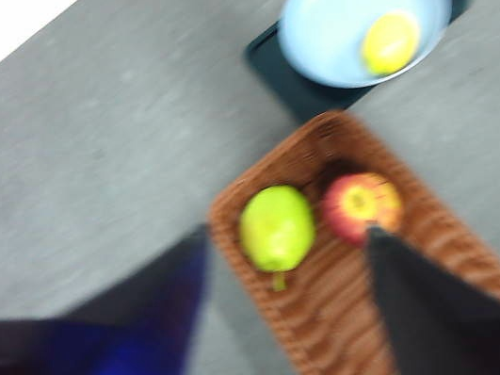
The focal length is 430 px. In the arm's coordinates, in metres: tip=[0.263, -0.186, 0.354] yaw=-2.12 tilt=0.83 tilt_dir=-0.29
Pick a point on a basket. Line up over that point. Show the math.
Basket: at (325, 320)
Where the gripper would land: (382, 313)
Gap right in the image ≈ -0.057 m
Gap up in the image ≈ -0.007 m
Image right, in the arm's axes = (cos(yaw), sin(yaw)) = (cos(-2.12), sin(-2.12)) = (-0.522, -0.853)
Image up, in the arm's axes = (-sin(yaw), cos(yaw)) = (0.853, -0.522)
Move = gap right × image right + gap up × image up = -0.057 × (-0.522, -0.853) + (-0.007) × (0.853, -0.522) = (0.024, 0.052) m
New position = tip + move = (0.263, -0.186) + (0.024, 0.052) = (0.287, -0.134) m
Length of the move = √(0.024² + 0.052²) = 0.057 m
Already lined up (within 0.02 m)? 0.057 ≥ 0.02, so no
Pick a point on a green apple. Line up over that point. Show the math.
Green apple: at (277, 231)
Where the gripper would land: (382, 313)
Gap right in the image ≈ -0.085 m
Gap up in the image ≈ 0.070 m
Image right, in the arm's axes = (cos(yaw), sin(yaw)) = (cos(-2.12), sin(-2.12)) = (-0.522, -0.853)
Image up, in the arm's axes = (-sin(yaw), cos(yaw)) = (0.853, -0.522)
Move = gap right × image right + gap up × image up = -0.085 × (-0.522, -0.853) + 0.070 × (0.853, -0.522) = (0.104, 0.036) m
New position = tip + move = (0.263, -0.186) + (0.104, 0.036) = (0.367, -0.150) m
Length of the move = √(0.104² + 0.036²) = 0.110 m
Already lined up (within 0.02 m)? 0.110 ≥ 0.02, so no
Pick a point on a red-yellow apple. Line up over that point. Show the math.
Red-yellow apple: at (359, 201)
Where the gripper would land: (382, 313)
Gap right in the image ≈ -0.004 m
Gap up in the image ≈ 0.093 m
Image right, in the arm's axes = (cos(yaw), sin(yaw)) = (cos(-2.12), sin(-2.12)) = (-0.522, -0.853)
Image up, in the arm's axes = (-sin(yaw), cos(yaw)) = (0.853, -0.522)
Move = gap right × image right + gap up × image up = -0.004 × (-0.522, -0.853) + 0.093 × (0.853, -0.522) = (0.081, -0.045) m
New position = tip + move = (0.263, -0.186) + (0.081, -0.045) = (0.344, -0.231) m
Length of the move = √(0.081² + (-0.045)²) = 0.093 m
Already lined up (within 0.02 m)? 0.093 ≥ 0.02, so no
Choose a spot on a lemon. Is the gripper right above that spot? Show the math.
Lemon: at (390, 44)
Where the gripper would land: (382, 313)
Gap right in the image ≈ 0.042 m
Gap up in the image ≈ 0.278 m
Image right, in the arm's axes = (cos(yaw), sin(yaw)) = (cos(-2.12), sin(-2.12)) = (-0.522, -0.853)
Image up, in the arm's axes = (-sin(yaw), cos(yaw)) = (0.853, -0.522)
Move = gap right × image right + gap up × image up = 0.042 × (-0.522, -0.853) + 0.278 × (0.853, -0.522) = (0.215, -0.181) m
New position = tip + move = (0.263, -0.186) + (0.215, -0.181) = (0.478, -0.367) m
Length of the move = √(0.215² + (-0.181)²) = 0.281 m
Lined up (within 0.02 m)? 0.281 ≥ 0.02, so no
